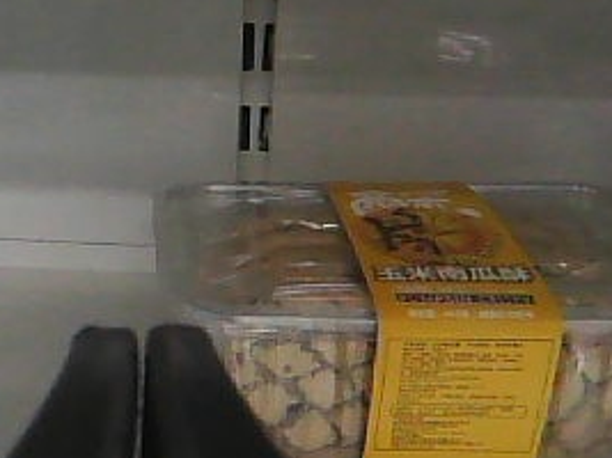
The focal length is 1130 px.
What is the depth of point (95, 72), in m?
0.65
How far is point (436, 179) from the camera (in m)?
0.65
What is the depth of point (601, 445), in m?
0.48
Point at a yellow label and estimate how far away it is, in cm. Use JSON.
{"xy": [468, 310], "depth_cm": 44.9}
